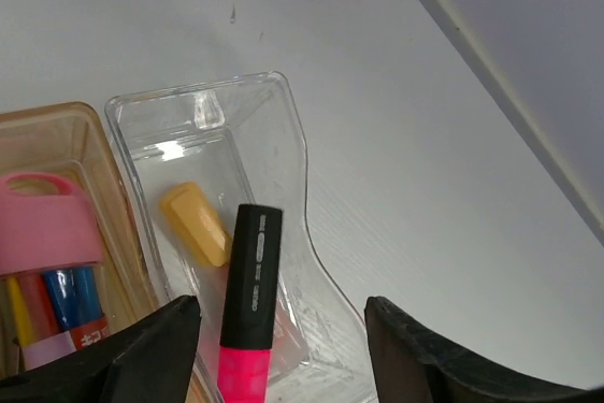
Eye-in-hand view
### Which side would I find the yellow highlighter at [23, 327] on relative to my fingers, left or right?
left

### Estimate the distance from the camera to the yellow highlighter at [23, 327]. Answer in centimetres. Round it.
16cm

